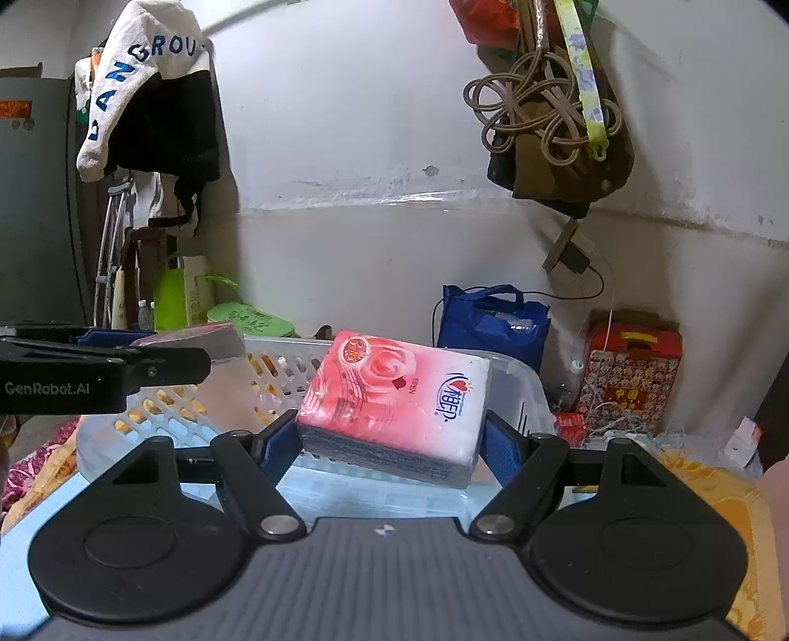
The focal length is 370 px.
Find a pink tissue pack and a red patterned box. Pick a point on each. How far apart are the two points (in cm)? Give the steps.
Pink tissue pack: pixel (387, 406), depth ~ 12.8 cm
Red patterned box: pixel (628, 374), depth ~ 75.8 cm
Gap in the image plane ~ 58.9 cm
Depth gap = 75.8 - 12.8 = 63.0 cm
Distance = sqrt(gap in the image plane**2 + depth gap**2) = sqrt(58.9**2 + 63.0**2) = 86.2 cm
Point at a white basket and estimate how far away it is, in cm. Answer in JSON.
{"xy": [283, 366], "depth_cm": 30.3}
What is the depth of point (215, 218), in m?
1.090
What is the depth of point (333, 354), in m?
0.145
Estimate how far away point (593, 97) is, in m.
0.426
